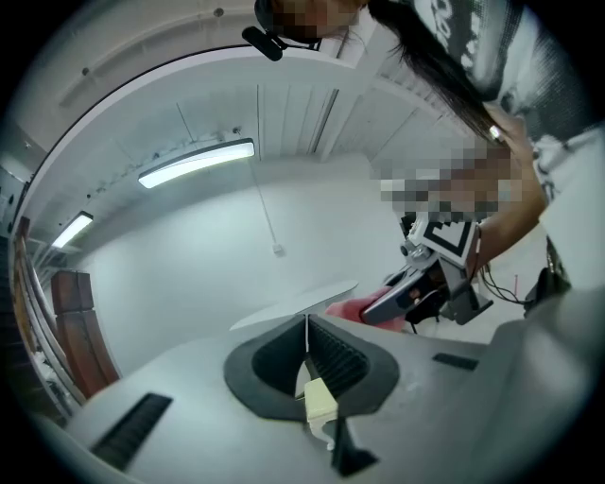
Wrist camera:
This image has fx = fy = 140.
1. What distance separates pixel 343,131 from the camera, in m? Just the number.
1.76
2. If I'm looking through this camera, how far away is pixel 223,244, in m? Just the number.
1.51
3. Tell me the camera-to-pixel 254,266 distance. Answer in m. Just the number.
1.54
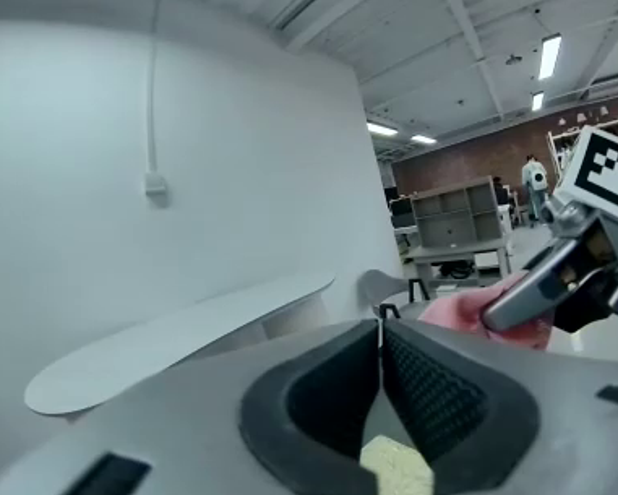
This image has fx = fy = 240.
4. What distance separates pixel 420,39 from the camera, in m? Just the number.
1.73
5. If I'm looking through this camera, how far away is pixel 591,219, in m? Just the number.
0.10
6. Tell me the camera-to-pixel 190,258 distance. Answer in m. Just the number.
1.23
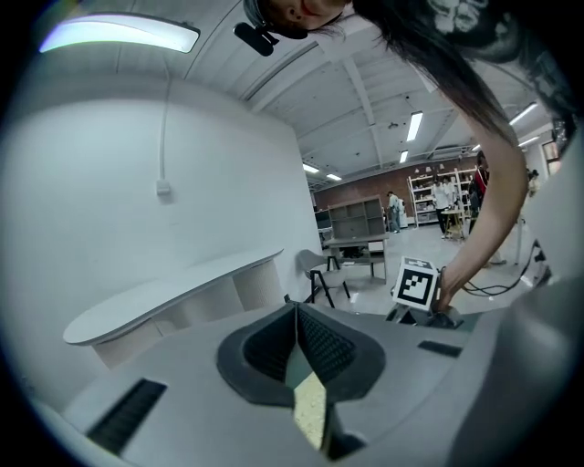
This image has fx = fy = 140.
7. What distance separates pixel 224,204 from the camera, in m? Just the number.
1.11
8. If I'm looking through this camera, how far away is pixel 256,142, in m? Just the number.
1.45
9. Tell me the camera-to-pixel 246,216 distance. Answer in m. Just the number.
1.27
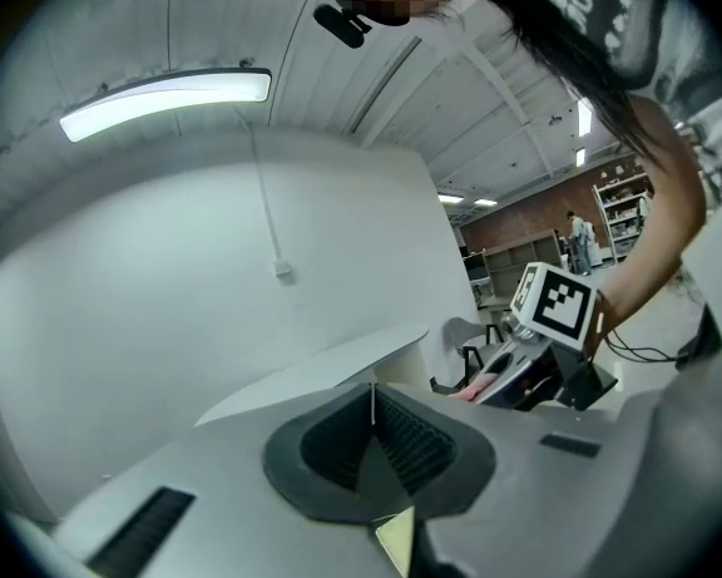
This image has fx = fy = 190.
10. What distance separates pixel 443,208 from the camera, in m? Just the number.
2.11
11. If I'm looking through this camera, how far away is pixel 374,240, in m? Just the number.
1.53
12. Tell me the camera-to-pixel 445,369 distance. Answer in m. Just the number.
1.68
